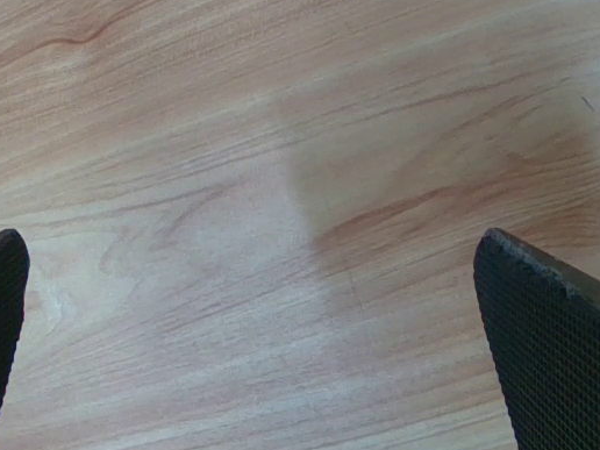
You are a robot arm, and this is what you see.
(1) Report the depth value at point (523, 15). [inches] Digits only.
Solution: 7.8
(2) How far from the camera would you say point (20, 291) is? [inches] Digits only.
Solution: 5.8
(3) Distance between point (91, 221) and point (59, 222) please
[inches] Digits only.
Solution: 0.5
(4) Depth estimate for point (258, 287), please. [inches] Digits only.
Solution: 9.0
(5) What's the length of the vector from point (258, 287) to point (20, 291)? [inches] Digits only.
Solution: 3.6
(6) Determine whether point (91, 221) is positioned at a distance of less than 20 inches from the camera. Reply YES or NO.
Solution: YES
